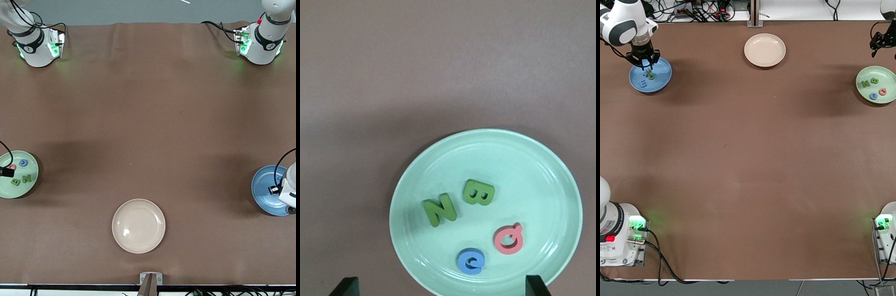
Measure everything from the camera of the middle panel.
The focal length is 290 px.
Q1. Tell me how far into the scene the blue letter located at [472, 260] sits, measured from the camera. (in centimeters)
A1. 32.1 centimeters.

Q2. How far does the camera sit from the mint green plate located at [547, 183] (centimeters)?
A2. 30.0 centimeters.

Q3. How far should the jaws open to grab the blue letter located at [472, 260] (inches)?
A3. 1.2 inches.

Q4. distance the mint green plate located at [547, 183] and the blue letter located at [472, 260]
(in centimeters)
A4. 11.9 centimeters.

